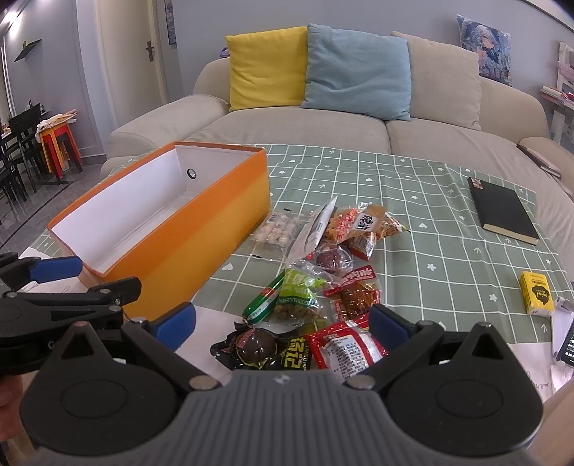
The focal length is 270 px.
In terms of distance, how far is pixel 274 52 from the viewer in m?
0.958

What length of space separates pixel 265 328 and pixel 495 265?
1.179 ft

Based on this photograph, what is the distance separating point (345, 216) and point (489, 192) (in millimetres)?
405

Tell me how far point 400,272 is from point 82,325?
13.69 inches

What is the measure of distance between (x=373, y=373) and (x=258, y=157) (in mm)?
369

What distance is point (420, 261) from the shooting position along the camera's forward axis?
345mm

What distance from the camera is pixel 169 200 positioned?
0.502 meters

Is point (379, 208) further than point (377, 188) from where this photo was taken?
No

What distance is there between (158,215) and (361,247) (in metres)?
0.367

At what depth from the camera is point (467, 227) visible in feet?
1.306

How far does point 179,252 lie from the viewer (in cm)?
28.0

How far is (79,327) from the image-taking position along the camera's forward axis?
0.067 meters

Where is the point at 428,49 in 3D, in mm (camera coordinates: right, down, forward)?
(612, -812, 793)

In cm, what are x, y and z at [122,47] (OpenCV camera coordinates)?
(-153.6, -185.7, 170.7)

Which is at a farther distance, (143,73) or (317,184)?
(143,73)

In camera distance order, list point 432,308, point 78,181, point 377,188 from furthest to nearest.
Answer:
point 78,181, point 377,188, point 432,308

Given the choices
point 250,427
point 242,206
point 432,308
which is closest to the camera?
point 250,427

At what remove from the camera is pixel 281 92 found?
1032 millimetres

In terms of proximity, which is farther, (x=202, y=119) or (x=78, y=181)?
(x=78, y=181)

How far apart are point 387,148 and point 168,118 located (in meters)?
0.812

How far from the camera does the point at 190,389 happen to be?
0.053 m

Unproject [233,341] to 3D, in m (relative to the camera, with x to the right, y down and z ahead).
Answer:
(-0.049, 0.097, 0.247)

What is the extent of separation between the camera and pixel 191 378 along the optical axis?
5.7 centimetres
